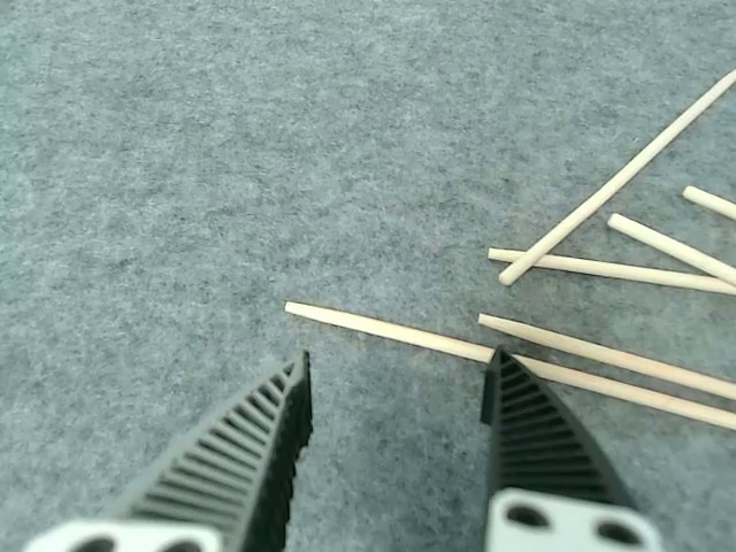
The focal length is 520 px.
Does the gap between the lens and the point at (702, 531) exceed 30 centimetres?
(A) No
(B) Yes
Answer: (A)
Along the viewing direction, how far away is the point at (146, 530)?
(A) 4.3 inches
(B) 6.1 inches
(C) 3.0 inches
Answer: (C)
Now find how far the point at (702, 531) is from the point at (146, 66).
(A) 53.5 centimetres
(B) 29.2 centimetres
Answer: (B)
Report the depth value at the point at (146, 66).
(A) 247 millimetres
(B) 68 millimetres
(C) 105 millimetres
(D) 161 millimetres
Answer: (A)
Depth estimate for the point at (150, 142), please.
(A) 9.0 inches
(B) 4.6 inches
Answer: (A)
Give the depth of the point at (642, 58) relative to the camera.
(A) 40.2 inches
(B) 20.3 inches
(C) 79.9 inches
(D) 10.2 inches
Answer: (D)
